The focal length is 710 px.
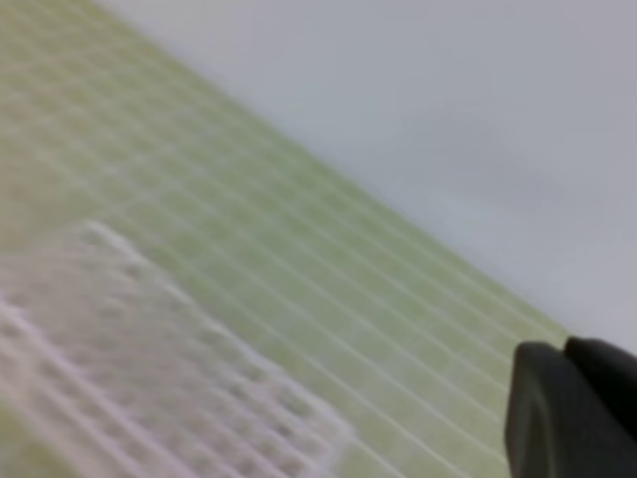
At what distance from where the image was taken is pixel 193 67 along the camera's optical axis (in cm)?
89.6

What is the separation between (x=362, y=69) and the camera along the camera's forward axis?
778 millimetres

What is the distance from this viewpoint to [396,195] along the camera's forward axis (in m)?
0.811

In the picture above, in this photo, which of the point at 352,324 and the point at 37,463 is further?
the point at 352,324

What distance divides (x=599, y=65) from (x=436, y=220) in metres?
0.230

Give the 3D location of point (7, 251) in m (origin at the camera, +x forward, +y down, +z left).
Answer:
(0.544, 0.009, 0.241)

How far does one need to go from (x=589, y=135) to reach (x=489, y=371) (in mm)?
240

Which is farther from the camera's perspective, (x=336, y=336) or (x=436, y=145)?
(x=436, y=145)

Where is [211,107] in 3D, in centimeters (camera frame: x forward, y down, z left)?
(83.7, -15.5, 12.6)

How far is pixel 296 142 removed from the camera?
2.787 feet

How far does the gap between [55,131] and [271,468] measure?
43.9 centimetres

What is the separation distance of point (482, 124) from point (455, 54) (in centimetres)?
7.5

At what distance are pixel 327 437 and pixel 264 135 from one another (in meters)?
0.479

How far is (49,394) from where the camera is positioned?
16.97 inches

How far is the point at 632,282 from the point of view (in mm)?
710

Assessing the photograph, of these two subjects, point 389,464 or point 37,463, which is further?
point 389,464

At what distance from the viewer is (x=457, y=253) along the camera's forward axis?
0.785m

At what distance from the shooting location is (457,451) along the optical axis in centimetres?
55.9

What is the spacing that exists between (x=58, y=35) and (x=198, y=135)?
0.223 m

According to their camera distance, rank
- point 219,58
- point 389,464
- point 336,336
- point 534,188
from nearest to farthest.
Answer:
point 389,464
point 336,336
point 534,188
point 219,58

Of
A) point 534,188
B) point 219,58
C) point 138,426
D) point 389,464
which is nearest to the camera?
point 138,426

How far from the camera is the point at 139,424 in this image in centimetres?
39.9

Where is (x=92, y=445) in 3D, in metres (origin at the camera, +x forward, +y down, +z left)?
(0.425, 0.125, 0.136)
